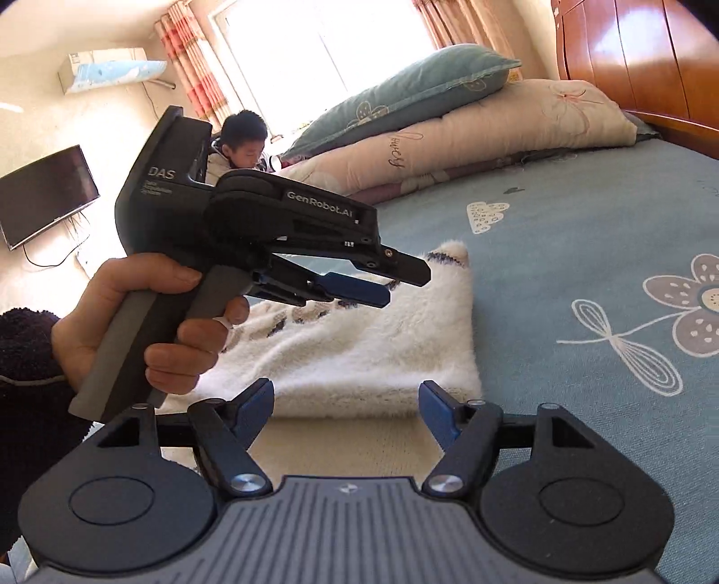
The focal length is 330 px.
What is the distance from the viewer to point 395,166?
0.709 m

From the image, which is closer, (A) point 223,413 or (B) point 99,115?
(A) point 223,413

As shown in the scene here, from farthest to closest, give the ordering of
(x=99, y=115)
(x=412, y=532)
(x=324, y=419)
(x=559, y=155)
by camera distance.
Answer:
(x=99, y=115)
(x=559, y=155)
(x=324, y=419)
(x=412, y=532)

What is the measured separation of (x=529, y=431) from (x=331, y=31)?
272.2 cm

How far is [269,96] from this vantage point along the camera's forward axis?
226.5cm

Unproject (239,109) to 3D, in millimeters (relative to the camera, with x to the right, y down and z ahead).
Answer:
(-863, -1587, 2226)

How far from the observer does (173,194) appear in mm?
146

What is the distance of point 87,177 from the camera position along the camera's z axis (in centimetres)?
149.2

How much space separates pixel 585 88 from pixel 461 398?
0.845 meters

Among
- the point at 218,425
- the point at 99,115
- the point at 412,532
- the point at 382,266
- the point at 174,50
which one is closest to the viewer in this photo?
the point at 412,532

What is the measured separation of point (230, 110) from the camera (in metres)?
2.181

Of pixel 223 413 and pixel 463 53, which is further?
pixel 463 53

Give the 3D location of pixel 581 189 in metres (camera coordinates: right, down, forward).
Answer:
(0.359, -0.183, 0.398)

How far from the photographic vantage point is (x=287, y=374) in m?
0.277

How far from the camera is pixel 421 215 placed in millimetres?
569

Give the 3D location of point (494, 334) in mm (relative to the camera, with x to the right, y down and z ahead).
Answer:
(118, 20, 251)

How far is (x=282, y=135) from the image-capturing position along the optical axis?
2.359 meters

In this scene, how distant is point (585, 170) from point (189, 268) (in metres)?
0.625

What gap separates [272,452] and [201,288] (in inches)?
5.14

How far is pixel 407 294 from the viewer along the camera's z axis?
29.4cm

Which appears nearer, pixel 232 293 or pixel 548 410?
pixel 548 410

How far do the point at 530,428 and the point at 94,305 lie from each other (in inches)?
8.05

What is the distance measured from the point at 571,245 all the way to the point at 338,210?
11.18 inches
